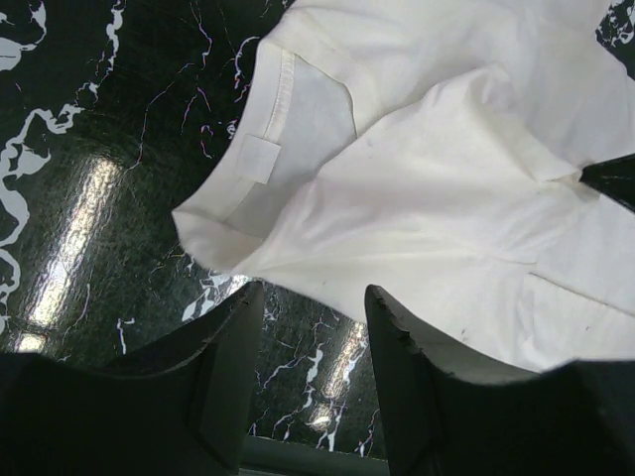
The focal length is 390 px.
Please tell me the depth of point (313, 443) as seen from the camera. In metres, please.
0.34 m

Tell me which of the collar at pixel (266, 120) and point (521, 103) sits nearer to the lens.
the collar at pixel (266, 120)

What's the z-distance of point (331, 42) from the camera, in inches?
11 in

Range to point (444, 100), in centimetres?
31 cm

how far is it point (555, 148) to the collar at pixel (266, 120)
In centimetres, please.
29 cm

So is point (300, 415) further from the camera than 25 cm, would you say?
yes

